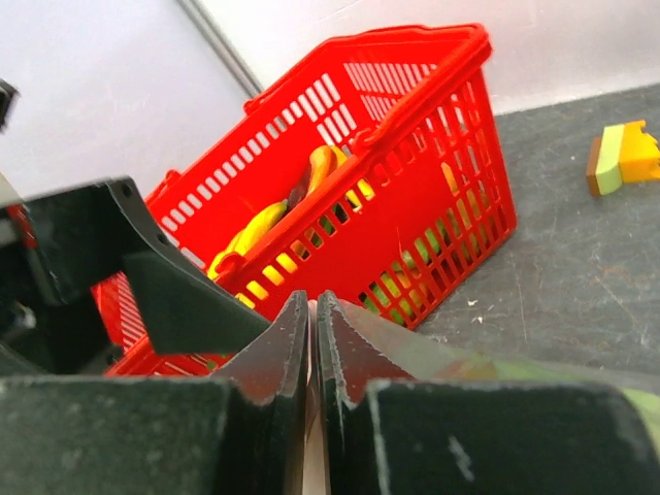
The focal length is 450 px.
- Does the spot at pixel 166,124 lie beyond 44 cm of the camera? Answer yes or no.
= Yes
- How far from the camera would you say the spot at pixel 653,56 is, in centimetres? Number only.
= 57
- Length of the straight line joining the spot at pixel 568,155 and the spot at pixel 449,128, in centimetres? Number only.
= 23
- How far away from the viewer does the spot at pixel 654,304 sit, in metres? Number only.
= 0.39
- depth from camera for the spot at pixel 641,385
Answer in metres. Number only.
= 0.35
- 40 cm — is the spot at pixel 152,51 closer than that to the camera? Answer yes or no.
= No
